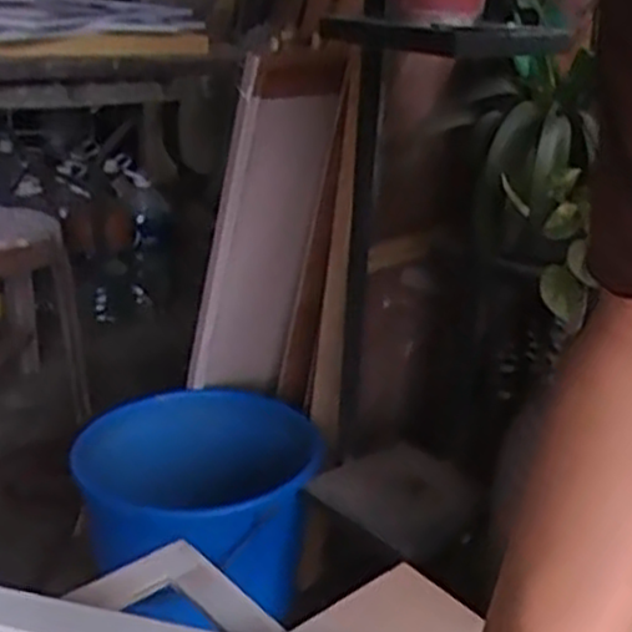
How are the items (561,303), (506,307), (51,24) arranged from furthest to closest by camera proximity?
(51,24), (506,307), (561,303)

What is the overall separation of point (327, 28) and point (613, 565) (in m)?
0.847

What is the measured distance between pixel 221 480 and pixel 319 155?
50.8cm

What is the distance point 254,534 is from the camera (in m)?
1.178

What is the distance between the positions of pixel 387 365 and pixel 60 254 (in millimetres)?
940

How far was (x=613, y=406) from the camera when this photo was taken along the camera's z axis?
0.397m

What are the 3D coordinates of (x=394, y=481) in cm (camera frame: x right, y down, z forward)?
(10.8, 22.8, 123.7)

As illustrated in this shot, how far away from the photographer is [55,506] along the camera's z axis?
5.967 feet

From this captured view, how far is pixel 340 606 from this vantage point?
2.538 ft

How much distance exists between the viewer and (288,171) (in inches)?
52.56

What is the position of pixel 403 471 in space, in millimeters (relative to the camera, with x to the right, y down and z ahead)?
(121, 216, 1244)

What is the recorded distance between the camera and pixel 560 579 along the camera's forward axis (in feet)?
1.200

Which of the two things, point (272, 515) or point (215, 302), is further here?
point (215, 302)

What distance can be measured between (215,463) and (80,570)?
355 mm

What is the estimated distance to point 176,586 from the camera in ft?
2.680

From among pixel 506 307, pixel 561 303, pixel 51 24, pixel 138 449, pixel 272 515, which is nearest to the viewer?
pixel 561 303

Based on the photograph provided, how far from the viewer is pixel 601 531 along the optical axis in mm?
376

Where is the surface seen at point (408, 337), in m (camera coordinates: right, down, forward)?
(0.155, 0.036, 1.504)

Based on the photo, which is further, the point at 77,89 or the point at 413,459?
the point at 77,89

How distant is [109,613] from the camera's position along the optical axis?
769 millimetres

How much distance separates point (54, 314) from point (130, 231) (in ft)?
1.232

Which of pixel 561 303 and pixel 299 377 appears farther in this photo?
pixel 299 377

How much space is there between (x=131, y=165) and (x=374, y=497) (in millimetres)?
1876
